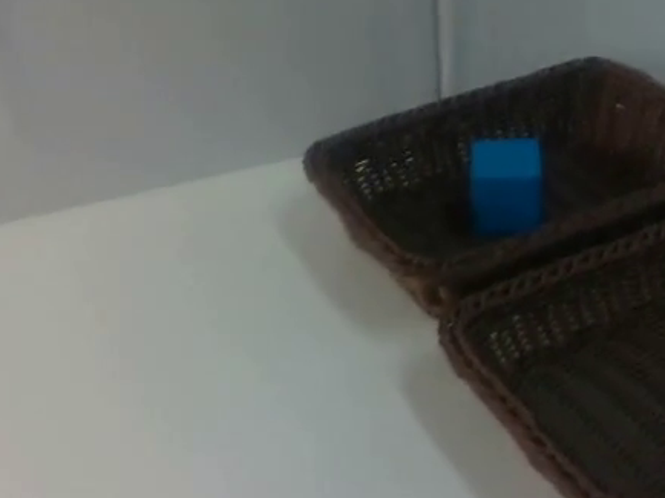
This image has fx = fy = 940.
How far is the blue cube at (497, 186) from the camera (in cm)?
65.8
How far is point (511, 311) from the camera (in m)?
0.575
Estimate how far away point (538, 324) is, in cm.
58.8
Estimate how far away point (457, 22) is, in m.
0.788
